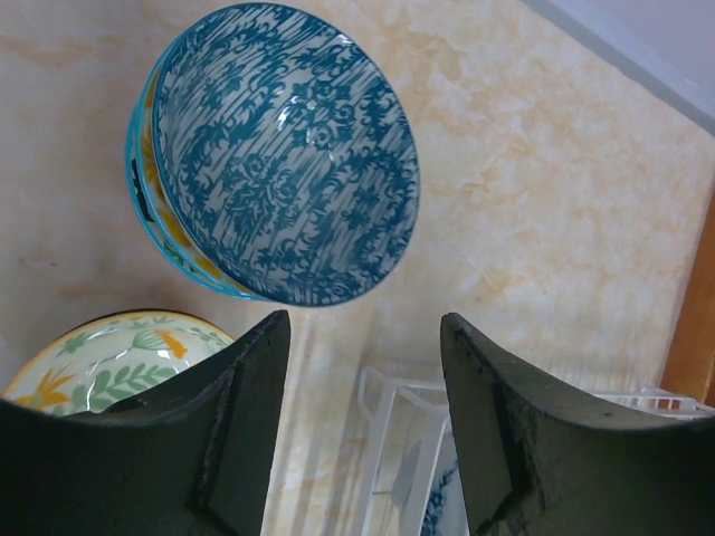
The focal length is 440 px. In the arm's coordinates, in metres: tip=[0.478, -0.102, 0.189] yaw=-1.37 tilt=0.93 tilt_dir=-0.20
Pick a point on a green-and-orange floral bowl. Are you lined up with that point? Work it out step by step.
Green-and-orange floral bowl: at (120, 354)
Going straight down, the gripper lands at: (336, 315)
Error right in the image ≈ -0.082 m
Error up in the image ≈ -0.031 m
Image right, in the arm's axes = (cos(yaw), sin(yaw)) = (cos(-1.37), sin(-1.37)) = (0.199, -0.980)
Image up, in the arm's axes = (-sin(yaw), cos(yaw)) = (0.980, 0.199)
Move = error right * image right + error up * image up = -0.082 * (0.199, -0.980) + (-0.031) * (0.980, 0.199) = (-0.047, 0.074) m
New position = tip + move = (0.478, -0.102) + (-0.047, 0.074) = (0.431, -0.028) m
Distance to move = sqrt((-0.047)^2 + 0.074^2) = 0.088 m
Lined up (within 0.02 m)? 0.088 >= 0.02, so no
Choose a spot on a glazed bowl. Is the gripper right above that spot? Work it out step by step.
Glazed bowl: at (286, 151)
Going straight down, the gripper lands at: (336, 315)
Error right in the image ≈ -0.006 m
Error up in the image ≈ 0.074 m
Image right, in the arm's axes = (cos(yaw), sin(yaw)) = (cos(-1.37), sin(-1.37)) = (0.199, -0.980)
Image up, in the arm's axes = (-sin(yaw), cos(yaw)) = (0.980, 0.199)
Move = error right * image right + error up * image up = -0.006 * (0.199, -0.980) + 0.074 * (0.980, 0.199) = (0.071, 0.021) m
New position = tip + move = (0.478, -0.102) + (0.071, 0.021) = (0.549, -0.081) m
Distance to move = sqrt(0.071^2 + 0.021^2) = 0.074 m
Lined up (within 0.02 m)? 0.074 >= 0.02, so no
